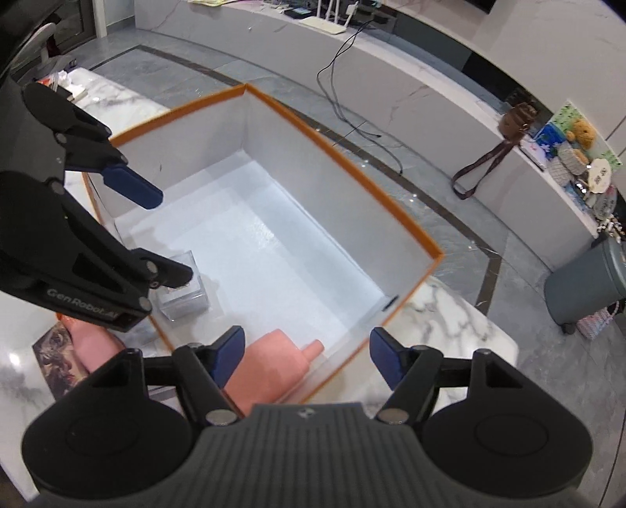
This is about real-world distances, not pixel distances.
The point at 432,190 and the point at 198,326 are 101.6cm apart.
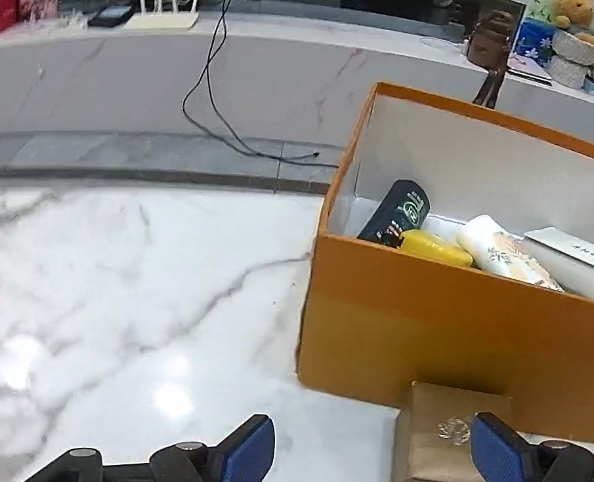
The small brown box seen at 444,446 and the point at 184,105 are 122.9cm apart.
